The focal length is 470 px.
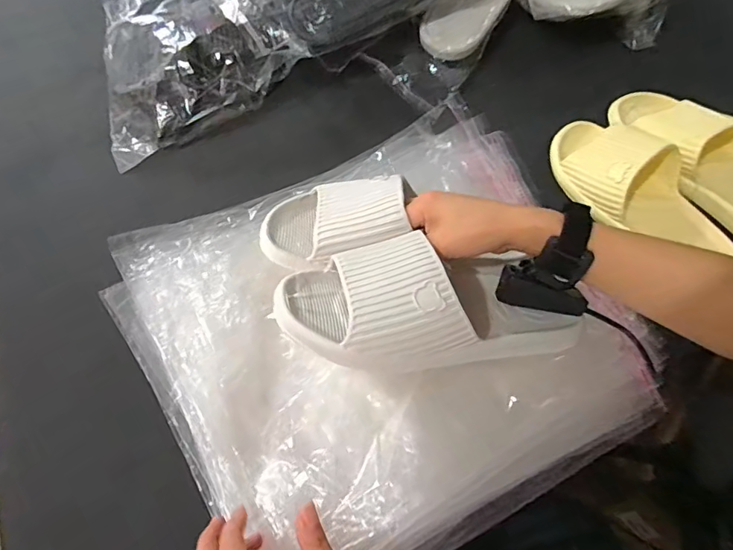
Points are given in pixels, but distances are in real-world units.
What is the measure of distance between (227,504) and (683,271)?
1.248 ft

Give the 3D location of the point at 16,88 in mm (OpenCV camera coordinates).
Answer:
(-459, -244, 617)

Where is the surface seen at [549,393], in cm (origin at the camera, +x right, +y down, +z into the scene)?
(15.6, 10.1, 40.1)

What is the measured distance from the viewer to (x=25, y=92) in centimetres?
62.0

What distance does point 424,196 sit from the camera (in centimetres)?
39.6

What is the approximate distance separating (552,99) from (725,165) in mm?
236

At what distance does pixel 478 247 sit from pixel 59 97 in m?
0.605

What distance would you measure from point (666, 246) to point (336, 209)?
10.13 inches

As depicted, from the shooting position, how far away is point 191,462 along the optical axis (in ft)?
1.270

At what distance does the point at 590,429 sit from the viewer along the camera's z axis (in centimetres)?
40.9

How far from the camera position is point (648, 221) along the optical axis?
517 millimetres

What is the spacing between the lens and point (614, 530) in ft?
2.651

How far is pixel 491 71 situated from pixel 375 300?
0.500 meters

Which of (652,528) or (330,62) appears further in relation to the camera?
(652,528)

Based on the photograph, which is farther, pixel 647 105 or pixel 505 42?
pixel 505 42

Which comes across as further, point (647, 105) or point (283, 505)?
point (647, 105)

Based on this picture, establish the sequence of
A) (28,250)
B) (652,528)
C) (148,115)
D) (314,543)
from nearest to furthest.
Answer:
(314,543)
(28,250)
(148,115)
(652,528)

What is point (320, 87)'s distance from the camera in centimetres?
61.1

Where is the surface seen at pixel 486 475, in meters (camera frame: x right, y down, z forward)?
(0.098, 0.165, 0.388)

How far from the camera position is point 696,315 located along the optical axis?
34.4 centimetres

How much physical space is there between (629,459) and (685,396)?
0.147 m

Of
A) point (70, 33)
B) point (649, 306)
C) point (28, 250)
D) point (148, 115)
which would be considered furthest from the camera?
point (70, 33)

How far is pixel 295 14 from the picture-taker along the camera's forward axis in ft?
1.758
